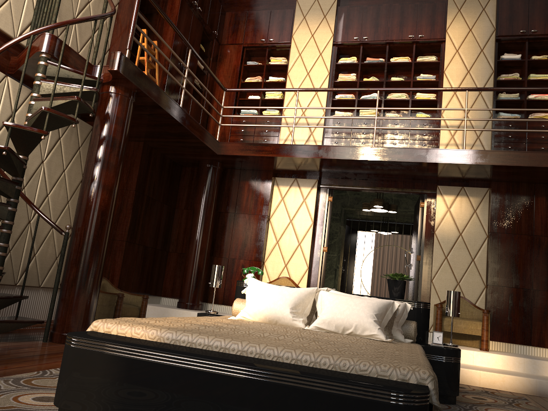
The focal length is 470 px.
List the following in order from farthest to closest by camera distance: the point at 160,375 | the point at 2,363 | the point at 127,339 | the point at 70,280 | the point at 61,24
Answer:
1. the point at 70,280
2. the point at 61,24
3. the point at 2,363
4. the point at 127,339
5. the point at 160,375

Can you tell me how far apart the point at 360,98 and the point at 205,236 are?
285cm

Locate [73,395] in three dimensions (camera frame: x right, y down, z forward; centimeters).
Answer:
(-75, 71, 177)

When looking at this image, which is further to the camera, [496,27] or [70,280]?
[496,27]

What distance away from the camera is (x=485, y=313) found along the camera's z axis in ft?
16.3

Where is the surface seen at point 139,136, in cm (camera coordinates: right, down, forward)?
(-157, -81, 555)

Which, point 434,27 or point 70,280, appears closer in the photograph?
point 70,280

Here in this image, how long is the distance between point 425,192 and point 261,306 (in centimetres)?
363

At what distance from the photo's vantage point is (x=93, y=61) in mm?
4234

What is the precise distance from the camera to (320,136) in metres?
6.40

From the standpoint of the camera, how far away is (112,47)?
539 centimetres

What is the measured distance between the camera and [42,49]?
145 inches

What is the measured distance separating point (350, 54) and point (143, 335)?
5.89 meters

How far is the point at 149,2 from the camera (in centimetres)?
580

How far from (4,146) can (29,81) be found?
1.42m

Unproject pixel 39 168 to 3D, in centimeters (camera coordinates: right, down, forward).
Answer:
(-223, -35, 451)

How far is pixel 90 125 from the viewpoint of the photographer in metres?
5.17

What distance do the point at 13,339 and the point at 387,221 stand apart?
574cm

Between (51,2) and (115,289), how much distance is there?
2.76 meters

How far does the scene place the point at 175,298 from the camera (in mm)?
6369

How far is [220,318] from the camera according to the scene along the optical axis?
3.19 m

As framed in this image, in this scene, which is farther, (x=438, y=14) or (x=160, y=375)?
(x=438, y=14)

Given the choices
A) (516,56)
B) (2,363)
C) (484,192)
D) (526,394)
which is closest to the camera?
(2,363)
